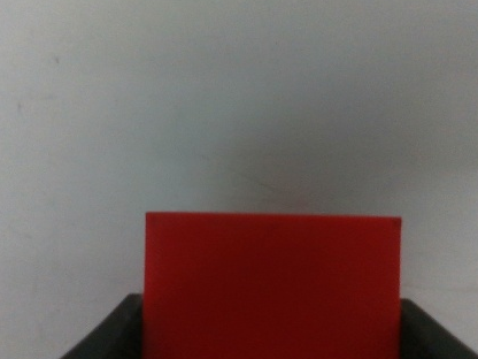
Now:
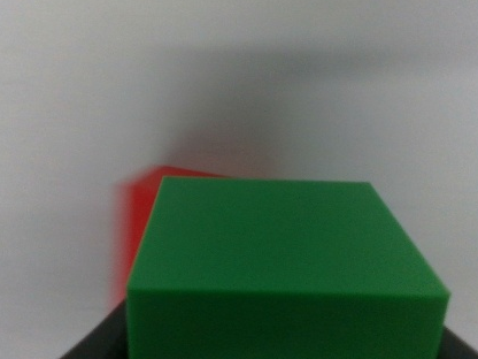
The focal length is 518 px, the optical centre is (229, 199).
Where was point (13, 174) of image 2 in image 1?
[23, 202]
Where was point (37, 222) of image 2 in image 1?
[41, 268]
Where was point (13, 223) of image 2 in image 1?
[10, 266]
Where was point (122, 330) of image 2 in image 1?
on the gripper
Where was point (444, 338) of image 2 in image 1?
on the gripper
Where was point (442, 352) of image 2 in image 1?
on the gripper
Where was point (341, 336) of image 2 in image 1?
moved
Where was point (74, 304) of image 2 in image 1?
out of view
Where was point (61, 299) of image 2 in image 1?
out of view
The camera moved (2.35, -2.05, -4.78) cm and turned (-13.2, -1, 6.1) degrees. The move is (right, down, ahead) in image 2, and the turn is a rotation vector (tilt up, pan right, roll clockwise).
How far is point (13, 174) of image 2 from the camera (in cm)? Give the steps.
In image 1: (23, 202)
Lens distortion: small
Corrected for the turn = (23, 202) rotated by (13.2, 1, -6.1) degrees = (24, 103)
Disparity in y = 103 - 174 = -71 px
Pixels from centre = 103 - 199 = -96 px
Depth = (focal length × move down - pixels from centre × move ahead) / disparity = (518 × (-2.05) - (-96) × (-4.78)) / (-71) = (-1061.9 - 458.88) / (-71) = -1520.78 / (-71) = 21.4 cm
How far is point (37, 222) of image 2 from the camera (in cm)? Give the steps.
In image 1: (41, 268)
Lens distortion: small
Corrected for the turn = (41, 268) rotated by (13.2, 1, -6.1) degrees = (55, 167)
Disparity in y = 167 - 222 = -55 px
Pixels from centre = 167 - 199 = -32 px
Depth = (focal length × move down - pixels from centre × move ahead) / disparity = (518 × (-2.05) - (-32) × (-4.78)) / (-55) = (-1061.9 - 152.96) / (-55) = -1214.86 / (-55) = 22.1 cm
